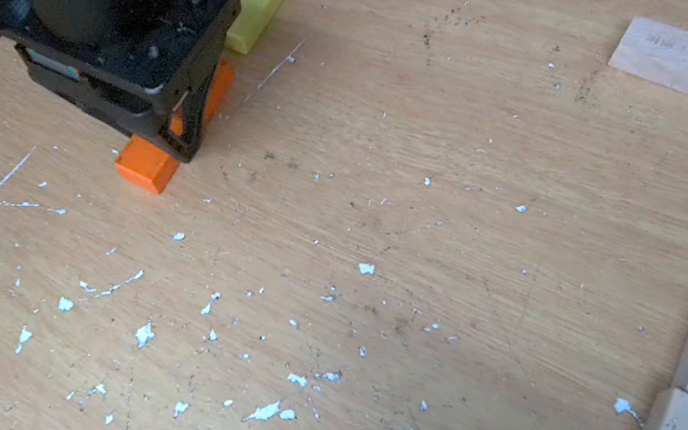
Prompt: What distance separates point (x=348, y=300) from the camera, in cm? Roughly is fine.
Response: The depth is 25 cm.

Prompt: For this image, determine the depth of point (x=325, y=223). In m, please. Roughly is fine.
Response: Estimated at 0.27 m.

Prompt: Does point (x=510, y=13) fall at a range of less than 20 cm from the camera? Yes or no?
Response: no

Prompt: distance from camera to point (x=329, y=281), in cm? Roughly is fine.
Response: The camera is 26 cm from point (x=329, y=281).

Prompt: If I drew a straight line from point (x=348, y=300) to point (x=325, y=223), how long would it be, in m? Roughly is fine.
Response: approx 0.04 m

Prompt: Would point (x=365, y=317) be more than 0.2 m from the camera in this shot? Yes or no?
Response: yes

